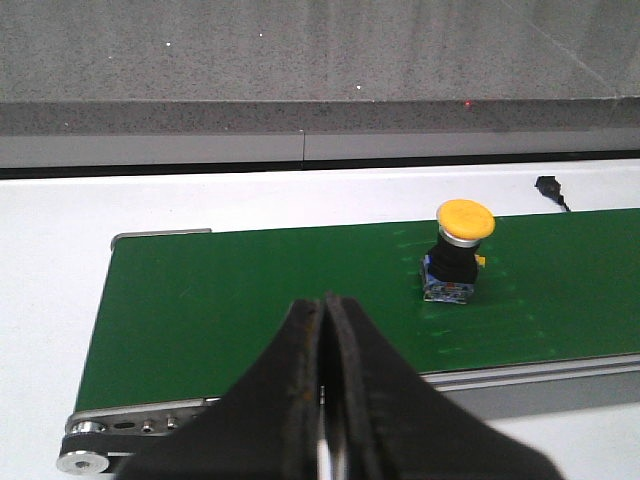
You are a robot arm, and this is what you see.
Farther one, the spot at (535, 15) or the spot at (116, 103)?
Answer: the spot at (535, 15)
Okay, how far behind the spot at (89, 366) does the spot at (165, 152) sit?
Answer: 25.8 cm
From this vantage point, how far off is the spot at (76, 388)?
Answer: 37.2 cm
From this vantage point, how far off is the spot at (580, 59)?
Answer: 66.9 cm
I want to know how far the spot at (183, 84) is from the camera.
Answer: 55.0 cm
